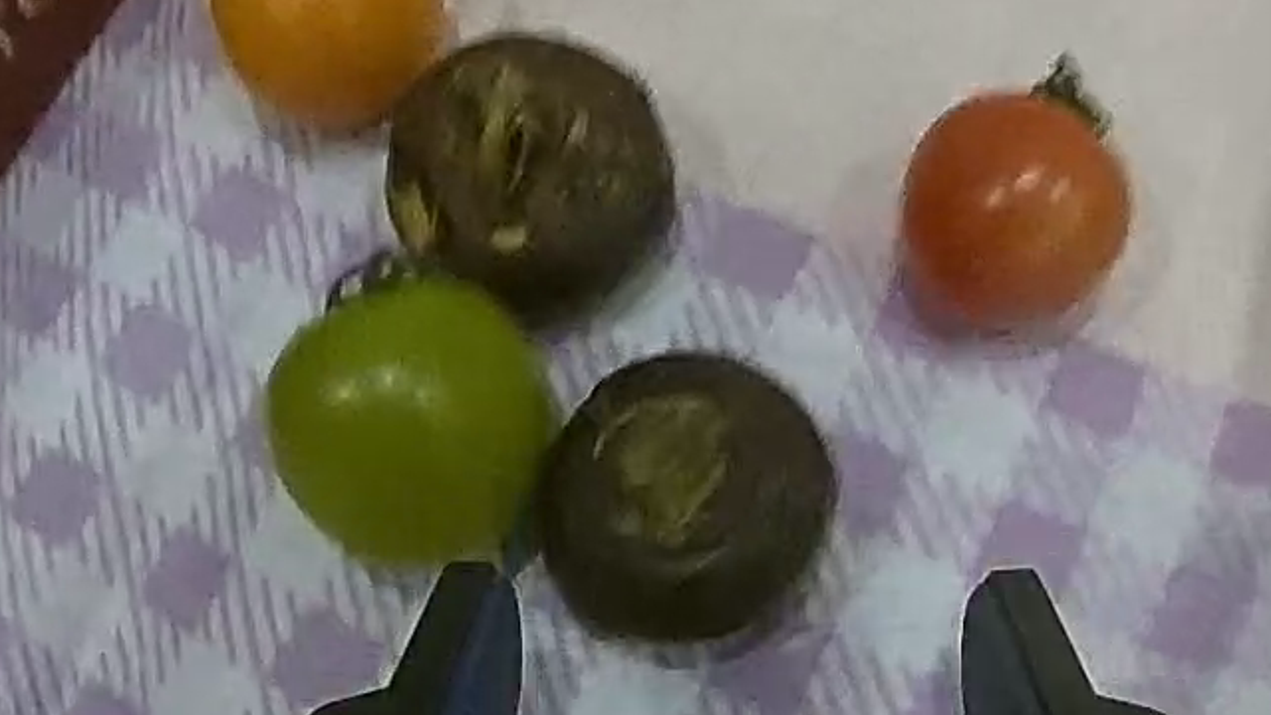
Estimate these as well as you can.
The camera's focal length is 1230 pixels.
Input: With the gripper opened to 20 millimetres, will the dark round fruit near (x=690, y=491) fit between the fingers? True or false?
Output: false
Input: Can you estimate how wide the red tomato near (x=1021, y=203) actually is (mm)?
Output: roughly 32 millimetres
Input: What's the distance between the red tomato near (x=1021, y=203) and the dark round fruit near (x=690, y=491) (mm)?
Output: roughly 55 millimetres
